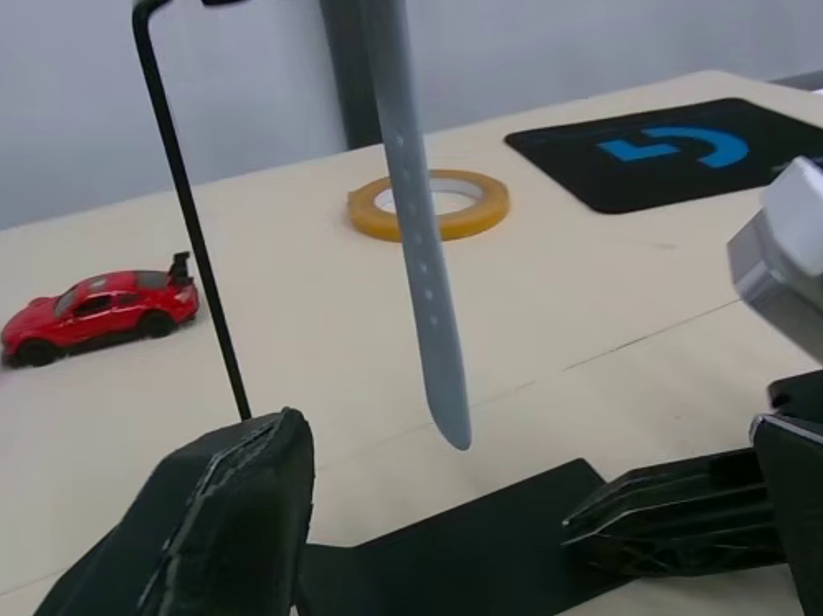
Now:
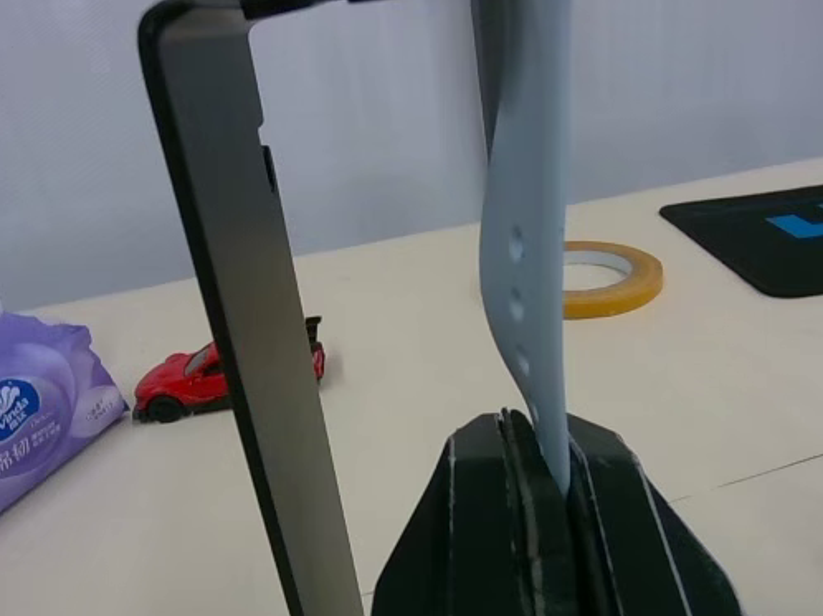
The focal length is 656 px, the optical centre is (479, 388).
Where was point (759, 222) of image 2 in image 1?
[591, 147]
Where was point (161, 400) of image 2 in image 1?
[31, 344]
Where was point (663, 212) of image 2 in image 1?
[508, 139]
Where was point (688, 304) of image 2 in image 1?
[531, 224]
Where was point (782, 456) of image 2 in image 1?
[609, 342]
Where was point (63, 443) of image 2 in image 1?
out of view
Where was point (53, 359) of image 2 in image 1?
out of view
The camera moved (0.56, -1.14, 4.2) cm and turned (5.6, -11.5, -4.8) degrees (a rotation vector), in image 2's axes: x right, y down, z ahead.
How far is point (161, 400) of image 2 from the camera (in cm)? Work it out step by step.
Same point in image 1: (31, 344)
Lens distortion: small
Corrected for the turn = (31, 344) rotated by (-5.6, 11.5, 4.8) degrees = (206, 381)
Disparity in x = 206 − 161 = 45 px
Pixels from centre = 206 − 479 = -273 px
Depth = (focal length × move right − pixels from centre × move ahead) ÷ disparity = (656 × 0.56 − (-273) × 4.2) ÷ 45 = (367.36 − (-1146.6)) ÷ 45 = 1513.96 ÷ 45 = 33.6 cm
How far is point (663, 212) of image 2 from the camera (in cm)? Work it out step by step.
Same point in image 1: (508, 139)
Lens distortion: small
Corrected for the turn = (508, 139) rotated by (-5.6, 11.5, 4.8) degrees = (658, 212)
Disparity in x = 658 − 663 = -5 px, too small to triangulate
Depth ≈ 58.3 cm
